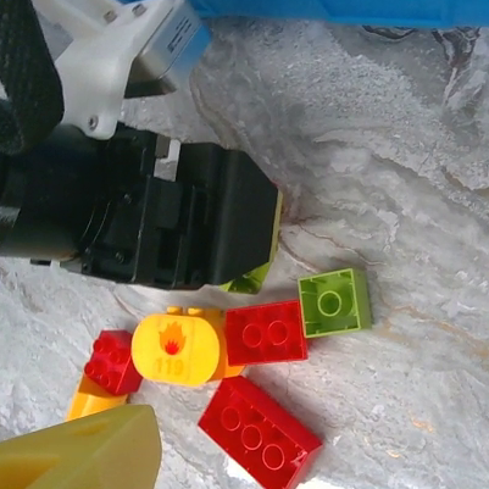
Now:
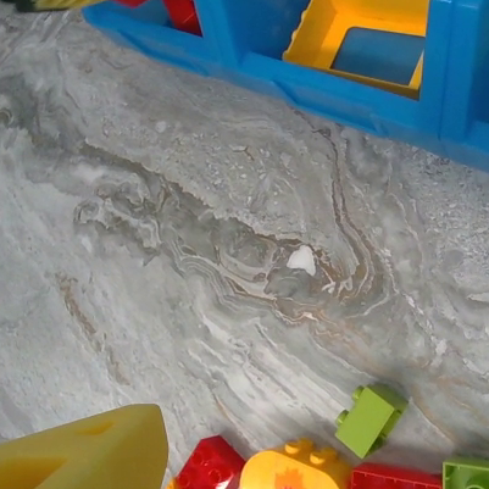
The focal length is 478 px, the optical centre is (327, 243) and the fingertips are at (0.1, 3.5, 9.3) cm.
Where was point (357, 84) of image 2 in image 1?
out of view
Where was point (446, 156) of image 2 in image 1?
[267, 15]
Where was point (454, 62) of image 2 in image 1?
out of view
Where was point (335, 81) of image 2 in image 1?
out of view
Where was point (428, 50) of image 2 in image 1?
out of view
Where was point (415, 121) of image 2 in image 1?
out of view
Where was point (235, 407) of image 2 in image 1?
[134, 301]
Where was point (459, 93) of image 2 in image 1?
out of view
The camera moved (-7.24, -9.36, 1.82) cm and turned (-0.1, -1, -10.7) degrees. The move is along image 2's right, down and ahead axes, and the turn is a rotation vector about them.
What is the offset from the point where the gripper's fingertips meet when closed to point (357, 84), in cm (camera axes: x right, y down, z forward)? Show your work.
In image 1: out of view, so can't triangulate
Depth ~ 26.5 cm
Right of the camera = (x - centre x) * depth / focal length = (357 - 327) * 26.5 / 478 = 1.7 cm
Down from the camera = (y - centre y) * depth / focal length = (84 - 243) * 26.5 / 478 = -8.8 cm
Offset = (right, down, depth) - fingertips = (1.7, -8.8, 26.5) - (0.1, 3.5, 9.3) = (1.6, -12.3, 17.2) cm
Between the fingers? no
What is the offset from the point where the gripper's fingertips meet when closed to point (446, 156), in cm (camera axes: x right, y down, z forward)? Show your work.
In image 1: (267, 15)
Lens distortion: small
With the camera's turn undone = (267, 15) rotated by (0.1, 1, 10.7) degrees = (319, 8)
Disparity in y = 8 - 156 = -148 px
Pixels from centre = 8 - 243 = -235 px
Depth = (focal length * move down - pixels from centre * move ahead) / disparity = (478 * (-9.36) - (-235) * 1.82) / (-148) = (-4474.08 - (-427.7)) / (-148) = -4046.38 / (-148) = 27.3 cm
Right of the camera = (x - centre x) * depth / focal length = (446 - 327) * 27.3 / 478 = 6.8 cm
Down from the camera = (y - centre y) * depth / focal length = (156 - 243) * 27.3 / 478 = -5.0 cm
Offset = (right, down, depth) - fingertips = (6.8, -5.0, 27.3) - (0.1, 3.5, 9.3) = (6.7, -8.5, 18.0) cm
Between the fingers? no
